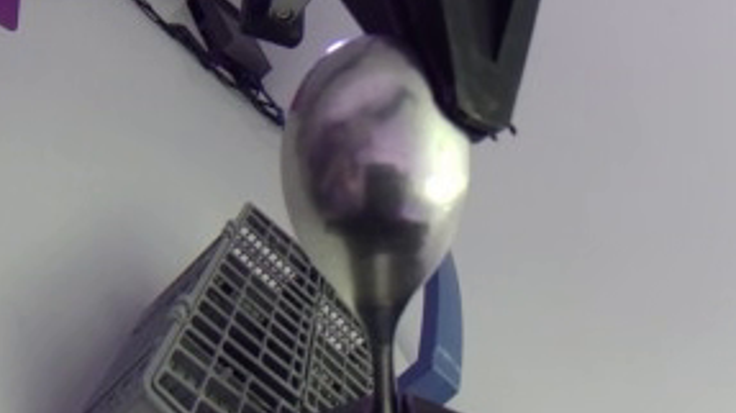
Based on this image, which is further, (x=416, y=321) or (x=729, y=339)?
(x=416, y=321)

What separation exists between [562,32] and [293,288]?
64.3 centimetres

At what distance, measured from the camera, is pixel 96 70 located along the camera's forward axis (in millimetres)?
606

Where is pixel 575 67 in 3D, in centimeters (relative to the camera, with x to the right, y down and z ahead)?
(29.5, -20.4, 78.6)

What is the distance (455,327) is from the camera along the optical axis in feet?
0.76

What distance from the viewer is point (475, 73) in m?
0.08

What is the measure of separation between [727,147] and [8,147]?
2.547ft

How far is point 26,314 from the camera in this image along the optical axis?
1.035 feet

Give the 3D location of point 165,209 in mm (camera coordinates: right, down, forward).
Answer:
(-196, 0, 543)

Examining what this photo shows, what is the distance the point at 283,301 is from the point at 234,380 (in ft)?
0.32

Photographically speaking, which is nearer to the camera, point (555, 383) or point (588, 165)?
point (555, 383)

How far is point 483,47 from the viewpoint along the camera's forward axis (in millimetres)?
85

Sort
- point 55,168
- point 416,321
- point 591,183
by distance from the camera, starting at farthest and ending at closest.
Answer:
point 416,321 > point 591,183 > point 55,168

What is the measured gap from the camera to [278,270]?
364 mm

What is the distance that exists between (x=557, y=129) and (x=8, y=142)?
2.180 ft

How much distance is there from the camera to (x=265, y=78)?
1114mm

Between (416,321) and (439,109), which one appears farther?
(416,321)

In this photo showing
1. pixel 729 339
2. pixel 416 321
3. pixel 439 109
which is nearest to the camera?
pixel 439 109

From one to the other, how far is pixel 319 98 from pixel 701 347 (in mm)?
667

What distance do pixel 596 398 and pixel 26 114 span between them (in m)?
0.69

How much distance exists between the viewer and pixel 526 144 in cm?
79.4

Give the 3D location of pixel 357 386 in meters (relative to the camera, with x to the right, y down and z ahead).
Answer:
(-0.007, 0.108, 0.342)

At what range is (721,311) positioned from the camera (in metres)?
0.59
